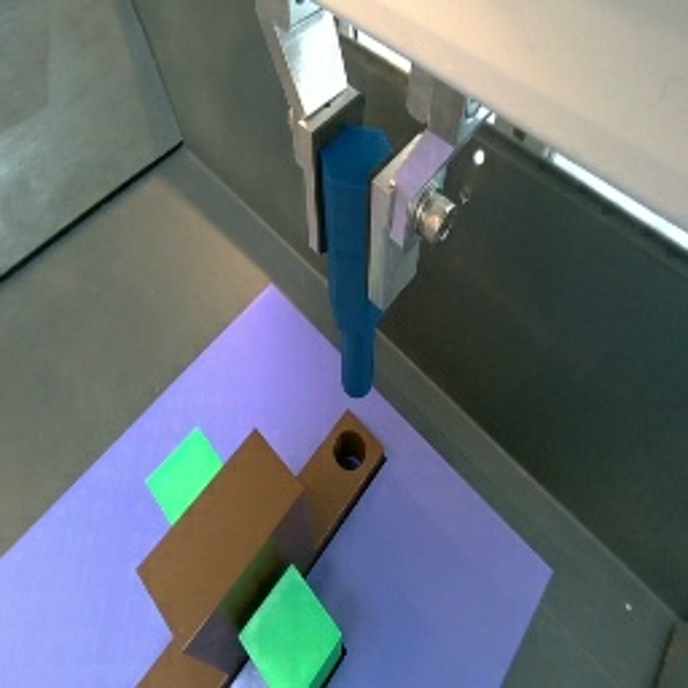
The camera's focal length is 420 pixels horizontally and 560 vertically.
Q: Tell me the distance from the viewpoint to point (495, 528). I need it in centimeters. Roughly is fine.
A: 24 centimeters
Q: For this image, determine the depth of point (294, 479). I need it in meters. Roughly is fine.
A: 0.17 meters
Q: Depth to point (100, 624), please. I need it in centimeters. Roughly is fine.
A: 22 centimeters
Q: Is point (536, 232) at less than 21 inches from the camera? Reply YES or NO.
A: YES
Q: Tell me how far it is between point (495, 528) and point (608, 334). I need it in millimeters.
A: 106 millimeters
